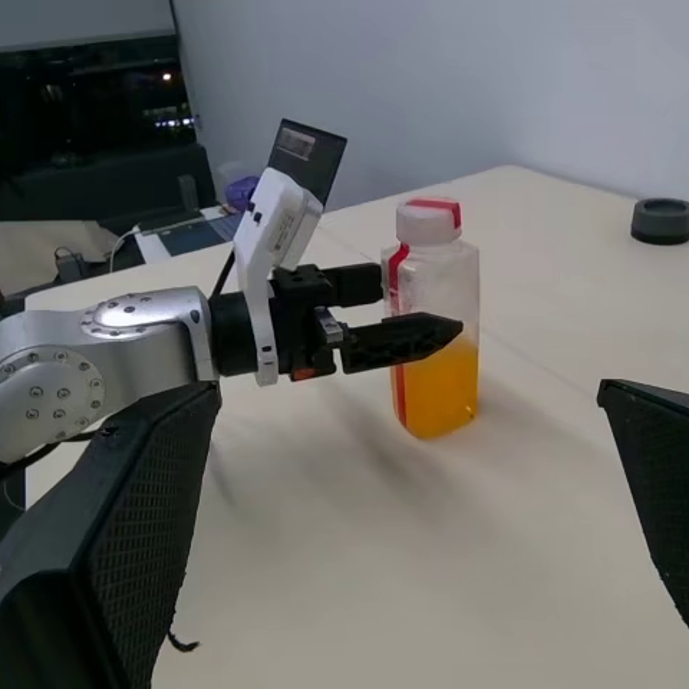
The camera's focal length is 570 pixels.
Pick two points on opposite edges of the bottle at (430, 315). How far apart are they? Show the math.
Real span: about 15.7 cm
Opposite edges: (430, 198), (430, 438)
Span in the image = 438 - 198 = 240 px
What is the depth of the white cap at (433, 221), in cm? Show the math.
Real span: about 3.7 cm
Opposite edges: (396, 221), (460, 221)
Span in the image = 460 - 396 = 64 px
Depth = focal length * real span / span in the image = 570 * 3.7 / 64 = 33.0 cm
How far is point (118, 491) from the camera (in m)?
0.065
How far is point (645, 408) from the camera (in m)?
0.088
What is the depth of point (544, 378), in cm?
42.4
